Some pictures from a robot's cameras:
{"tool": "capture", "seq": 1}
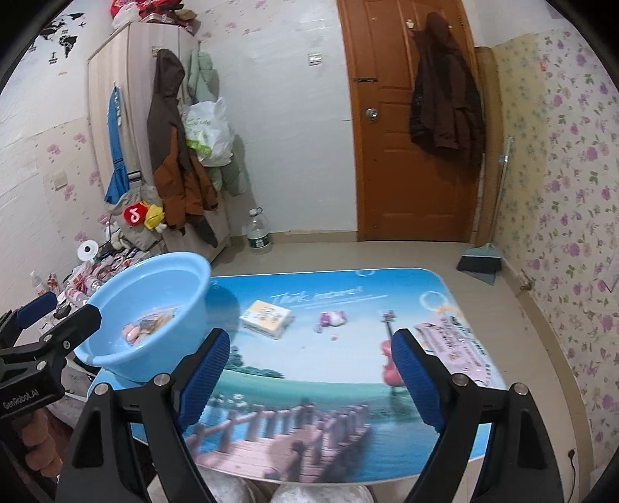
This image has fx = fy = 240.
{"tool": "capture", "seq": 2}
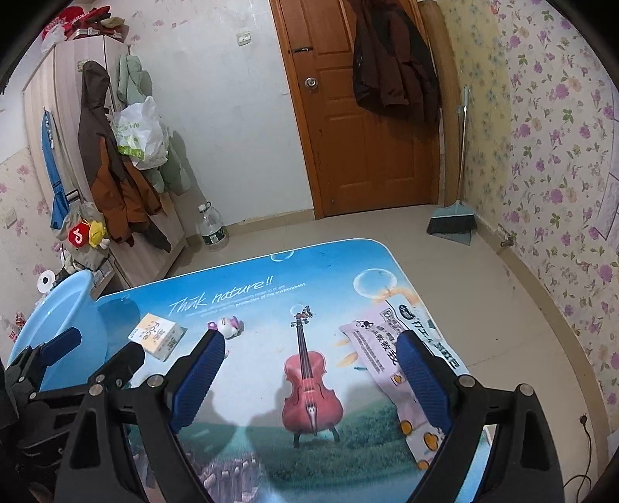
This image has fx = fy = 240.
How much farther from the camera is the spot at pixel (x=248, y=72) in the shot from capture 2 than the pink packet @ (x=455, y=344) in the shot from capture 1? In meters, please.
0.746
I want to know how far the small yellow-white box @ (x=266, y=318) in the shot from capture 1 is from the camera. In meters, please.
0.329
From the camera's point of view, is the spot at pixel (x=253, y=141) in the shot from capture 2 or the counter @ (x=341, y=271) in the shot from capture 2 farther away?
spot at pixel (x=253, y=141) in the shot from capture 2
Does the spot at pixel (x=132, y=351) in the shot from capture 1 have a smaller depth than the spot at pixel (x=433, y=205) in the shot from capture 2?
yes
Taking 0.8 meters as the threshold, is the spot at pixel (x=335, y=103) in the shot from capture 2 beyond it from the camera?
yes
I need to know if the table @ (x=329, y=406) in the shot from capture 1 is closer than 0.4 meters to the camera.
yes
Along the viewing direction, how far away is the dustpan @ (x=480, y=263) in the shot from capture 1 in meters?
1.183
